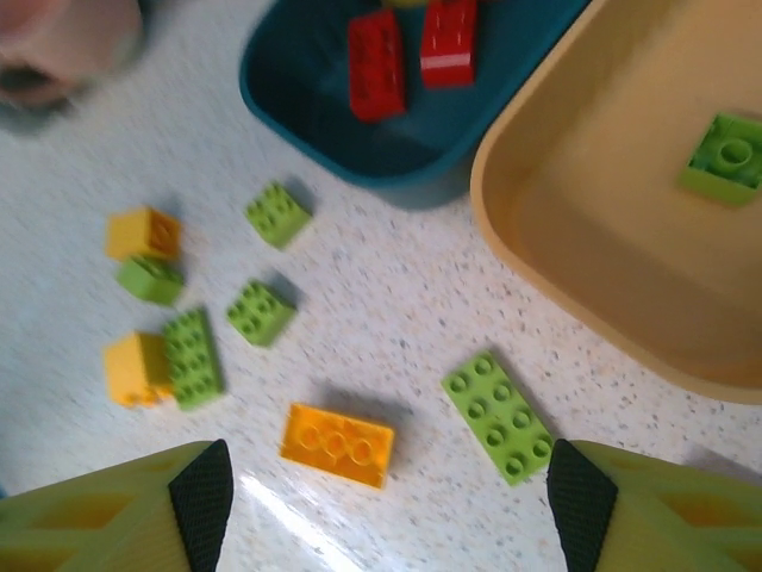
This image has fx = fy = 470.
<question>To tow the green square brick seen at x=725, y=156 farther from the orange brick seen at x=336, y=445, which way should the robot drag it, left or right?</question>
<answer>right</answer>
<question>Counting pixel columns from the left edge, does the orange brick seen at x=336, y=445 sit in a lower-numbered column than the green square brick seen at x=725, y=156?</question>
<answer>yes</answer>
